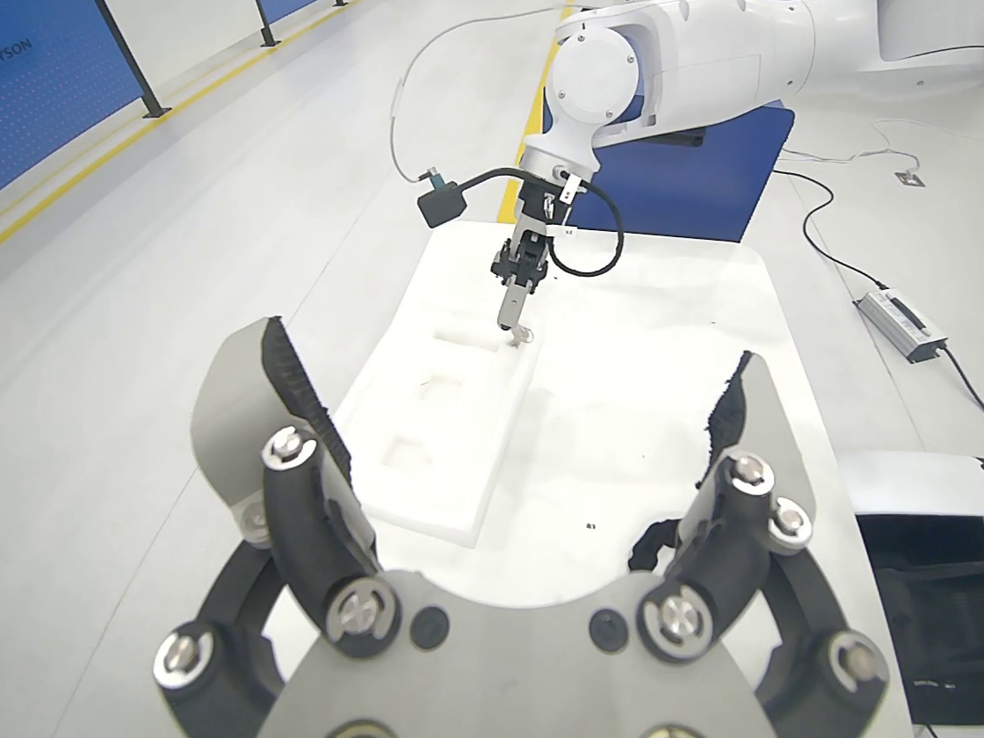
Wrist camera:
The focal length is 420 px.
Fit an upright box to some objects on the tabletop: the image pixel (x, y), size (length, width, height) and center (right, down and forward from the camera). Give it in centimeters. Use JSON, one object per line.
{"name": "white foam tray", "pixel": [425, 425], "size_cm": [42.7, 21.6, 4.1], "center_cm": [-5.2, -0.4, 56.9]}

